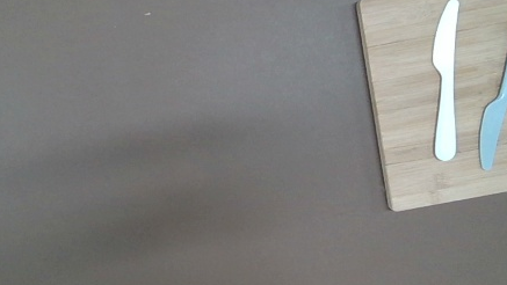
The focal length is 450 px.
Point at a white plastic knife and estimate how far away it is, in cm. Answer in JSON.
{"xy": [443, 48], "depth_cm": 48.0}
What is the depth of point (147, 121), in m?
0.51
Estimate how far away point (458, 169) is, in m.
0.50
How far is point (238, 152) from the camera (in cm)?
51.1
